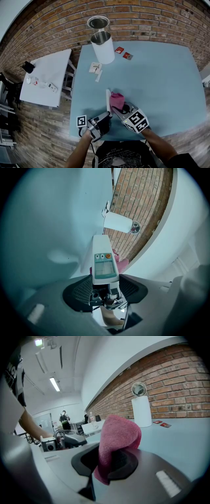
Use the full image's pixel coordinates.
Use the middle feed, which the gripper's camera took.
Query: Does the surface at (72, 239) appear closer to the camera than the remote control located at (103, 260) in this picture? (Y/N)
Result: Y
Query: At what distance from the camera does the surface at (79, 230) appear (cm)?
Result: The distance from the camera to the surface at (79, 230) is 8.9 cm.
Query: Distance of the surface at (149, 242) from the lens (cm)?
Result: The distance from the camera to the surface at (149, 242) is 57.9 cm.
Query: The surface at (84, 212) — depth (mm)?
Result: The z-distance from the camera to the surface at (84, 212) is 78 mm.
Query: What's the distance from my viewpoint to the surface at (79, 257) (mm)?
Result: Relative to the camera, the surface at (79, 257) sits at a depth of 122 mm.
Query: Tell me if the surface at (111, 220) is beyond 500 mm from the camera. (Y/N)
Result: N
